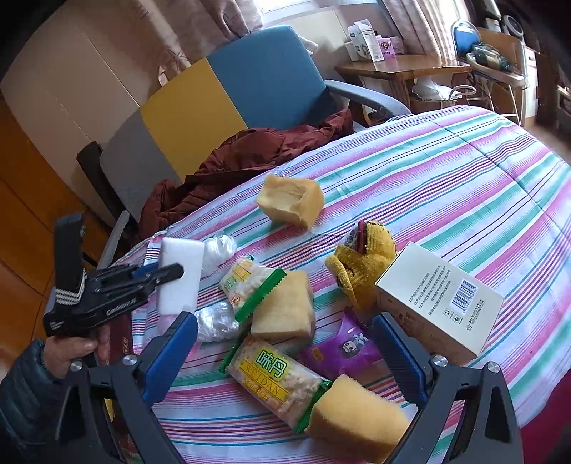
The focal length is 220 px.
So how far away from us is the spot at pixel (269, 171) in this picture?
42.2 centimeters
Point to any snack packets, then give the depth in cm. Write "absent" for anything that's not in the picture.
(274, 385), 16.1 centimeters
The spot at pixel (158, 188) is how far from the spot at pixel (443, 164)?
70.6 centimeters
